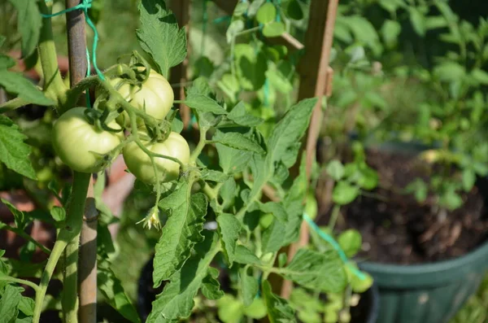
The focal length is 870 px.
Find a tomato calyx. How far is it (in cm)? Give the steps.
Pixel: (101, 120)
Edges: (84, 111), (122, 130)
Apparent size = √((122 − 84)² + (130 − 111)²) = 42 px
Physical size ≈ 3.8 cm
Depth = focal length × physical size ÷ apparent size = 870 × 3.8 ÷ 42 = 78.7 cm
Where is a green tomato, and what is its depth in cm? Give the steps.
Pixel: (83, 141)
Edges: (54, 123), (111, 160)
Apparent size = √((111 − 54)² + (160 − 123)²) = 68 px
Physical size ≈ 6.1 cm
Depth = focal length × physical size ÷ apparent size = 870 × 6.1 ÷ 68 = 78.0 cm
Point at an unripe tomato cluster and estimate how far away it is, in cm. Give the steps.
Pixel: (104, 141)
Edges: (54, 143), (180, 135)
Apparent size = √((180 − 54)² + (143 − 135)²) = 126 px
Physical size ≈ 11.7 cm
Depth = focal length × physical size ÷ apparent size = 870 × 11.7 ÷ 126 = 80.8 cm
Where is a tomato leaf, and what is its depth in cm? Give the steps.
Pixel: (179, 231)
Edges: (157, 286), (189, 185)
Apparent size = √((189 − 157)² + (286 − 185)²) = 106 px
Physical size ≈ 10.1 cm
Depth = focal length × physical size ÷ apparent size = 870 × 10.1 ÷ 106 = 82.9 cm
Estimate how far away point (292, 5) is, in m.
1.149
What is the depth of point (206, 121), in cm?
91.6
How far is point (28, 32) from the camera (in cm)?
69.6
